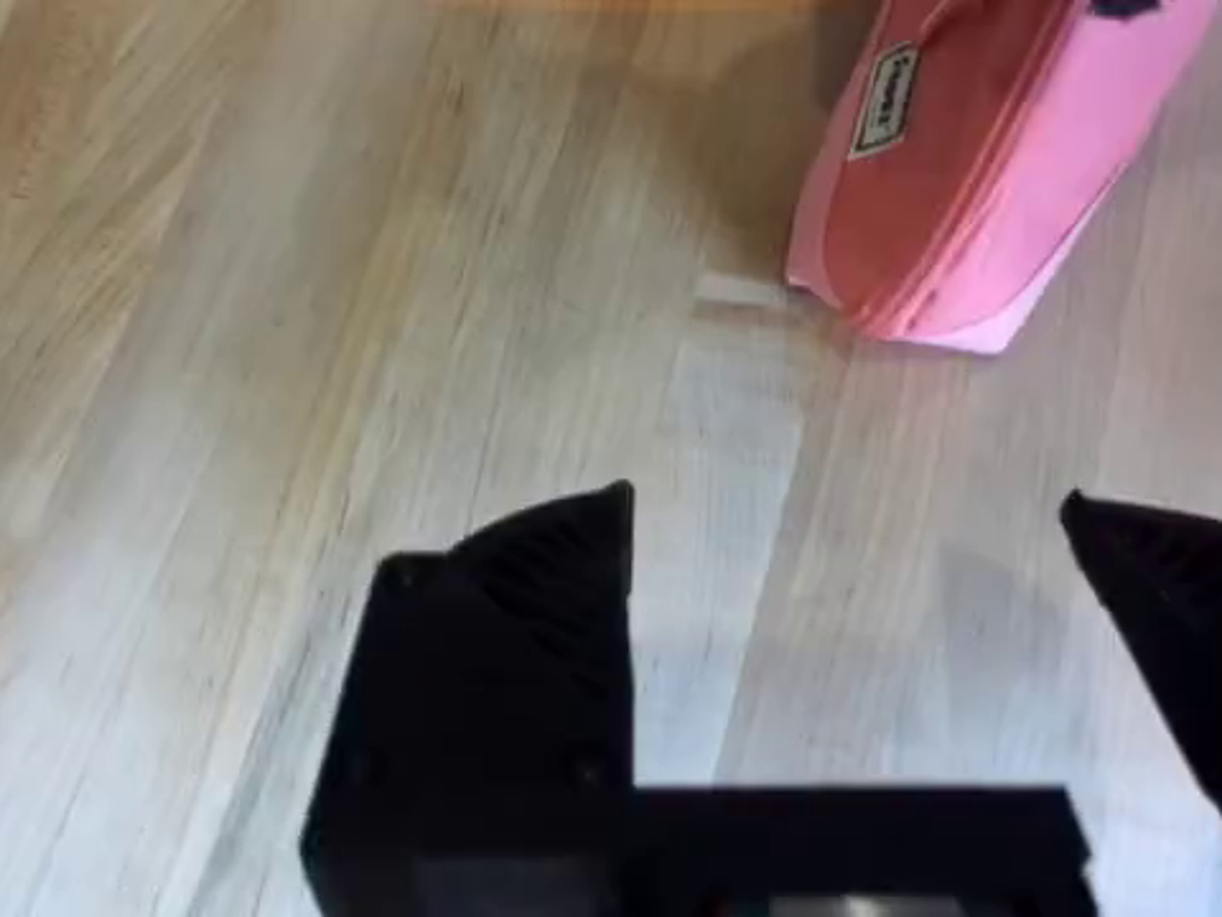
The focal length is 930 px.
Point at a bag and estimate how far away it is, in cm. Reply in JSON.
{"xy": [994, 113], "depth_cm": 23.1}
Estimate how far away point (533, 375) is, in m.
0.31
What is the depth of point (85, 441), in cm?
30.7
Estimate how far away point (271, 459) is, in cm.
30.3
